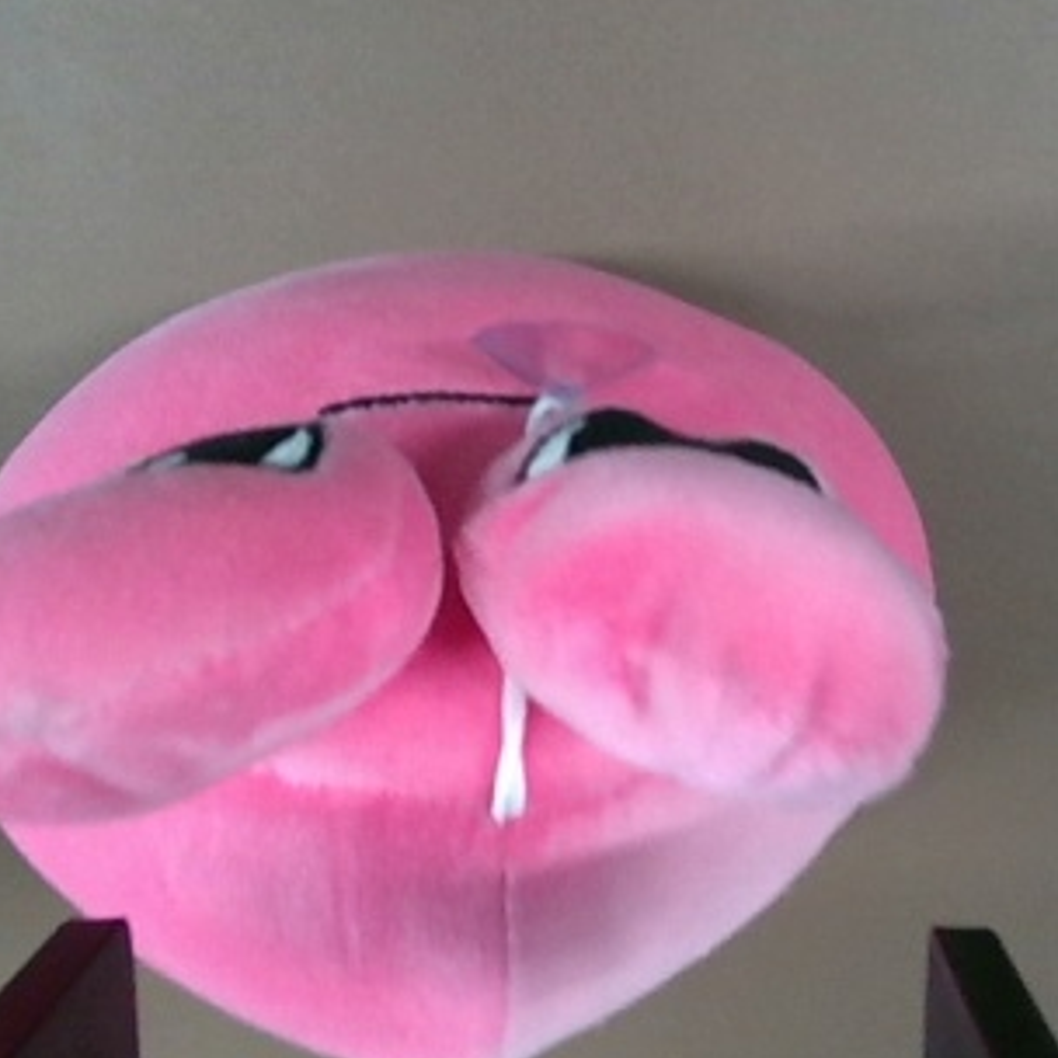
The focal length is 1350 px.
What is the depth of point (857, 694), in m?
0.14
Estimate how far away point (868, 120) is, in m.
0.31
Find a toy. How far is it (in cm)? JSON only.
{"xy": [314, 520], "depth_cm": 13.8}
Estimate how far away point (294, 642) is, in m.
0.13
